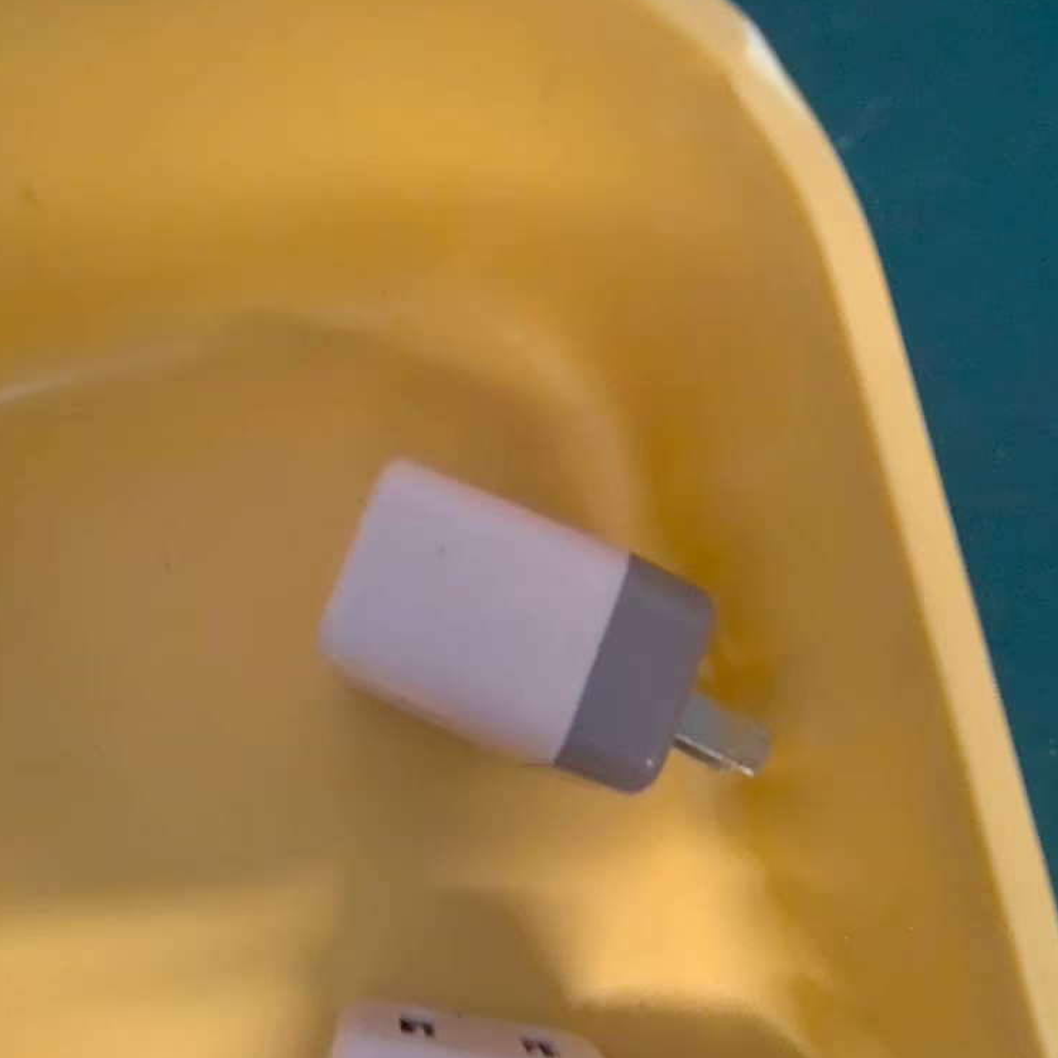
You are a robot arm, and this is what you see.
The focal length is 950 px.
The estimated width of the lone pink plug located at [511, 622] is 0.028m.
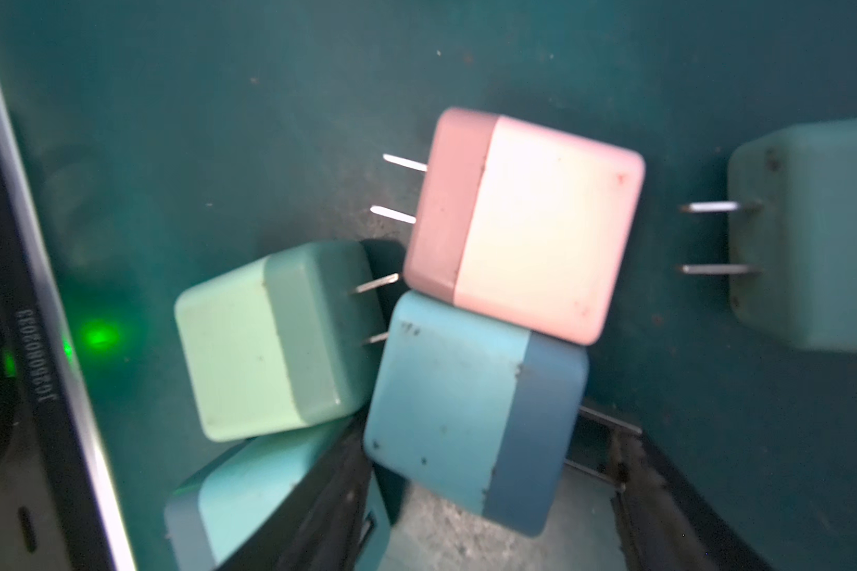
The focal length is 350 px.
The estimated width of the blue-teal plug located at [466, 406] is 0.043m.
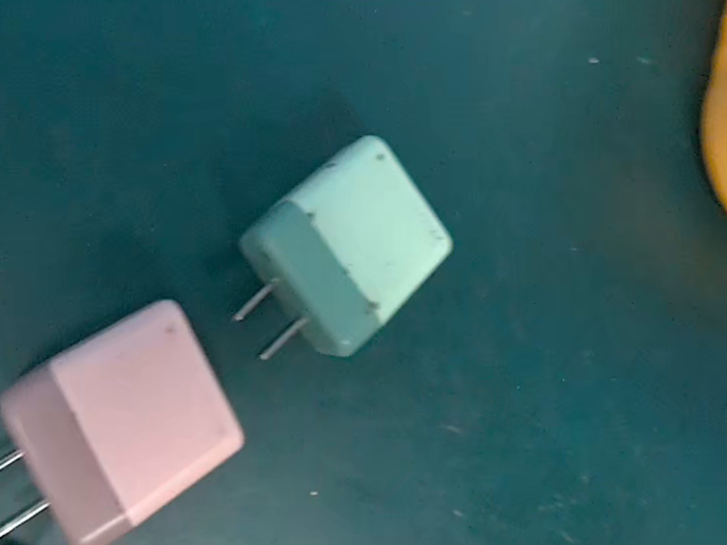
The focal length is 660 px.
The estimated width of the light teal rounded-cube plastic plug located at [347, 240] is 0.047m.
